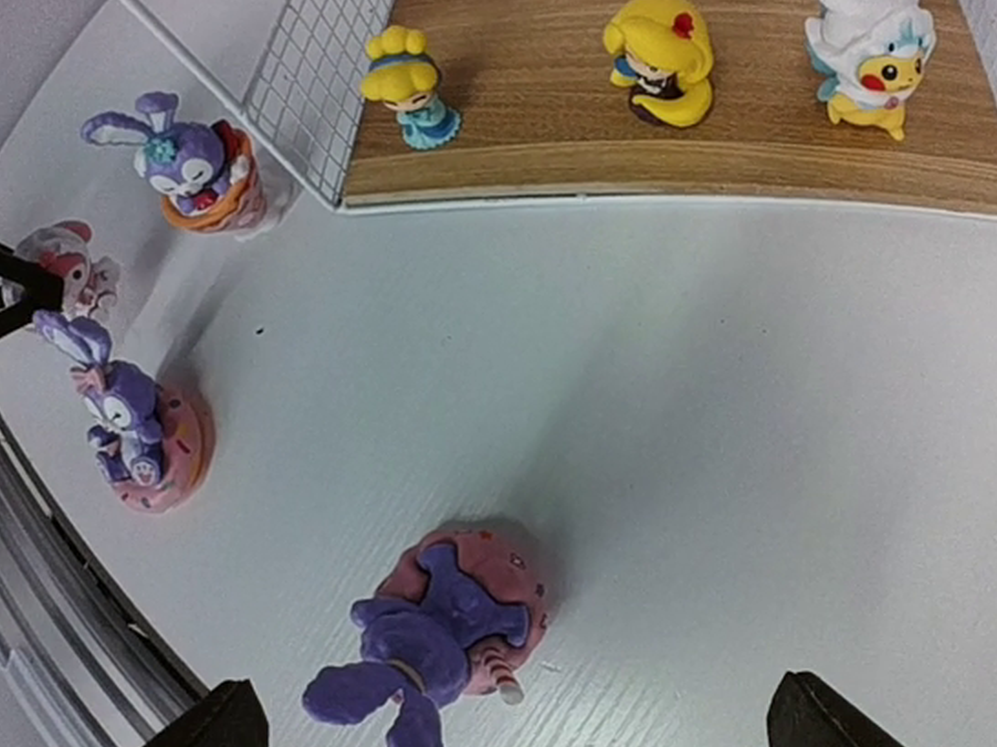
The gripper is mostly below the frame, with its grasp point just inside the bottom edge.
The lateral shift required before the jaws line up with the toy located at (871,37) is 115 mm to the right.
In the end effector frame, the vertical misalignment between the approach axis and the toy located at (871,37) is 124 mm up.
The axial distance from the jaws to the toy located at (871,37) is 130 mm.
